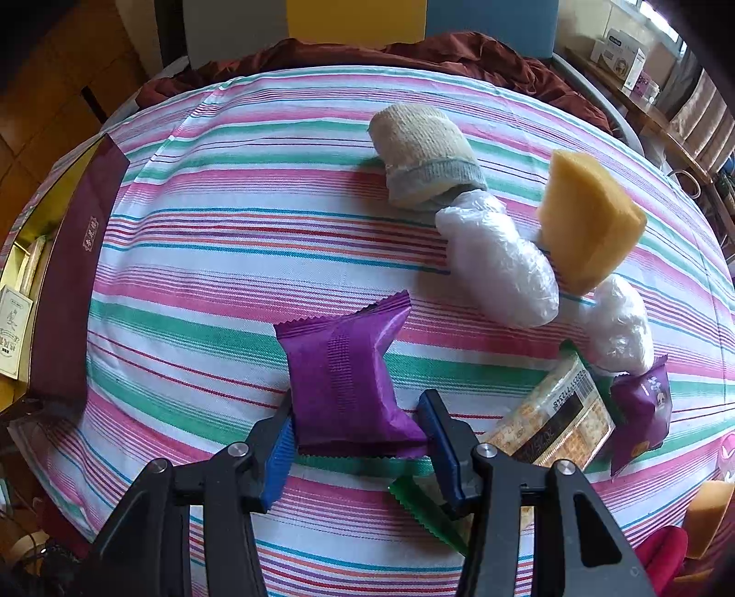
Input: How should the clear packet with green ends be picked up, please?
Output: Gently, to avoid crushing the contents.
Input: I want to know how far pixel (363, 243) is from the camera.
Output: Around 14.8 centimeters.
Input: What is the depth separation between pixel (208, 385) and the striped cloth at (230, 239), the farther of the two?
Output: About 2.6 centimeters further away.
Input: What's the depth to pixel (382, 391)?
Output: Roughly 8.7 centimeters from the viewpoint.
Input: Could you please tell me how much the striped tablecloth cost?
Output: Sorry, the photo can't show that.
Input: Work out which of the purple snack packet at (342, 372) and the beige sock roll at (425, 154) is closer to the camera.
Output: The purple snack packet is the nearer one.
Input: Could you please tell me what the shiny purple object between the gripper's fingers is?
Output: A sealed purple wrapper packet.
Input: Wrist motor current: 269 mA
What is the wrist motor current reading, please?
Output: The wrist motor current is 269 mA.
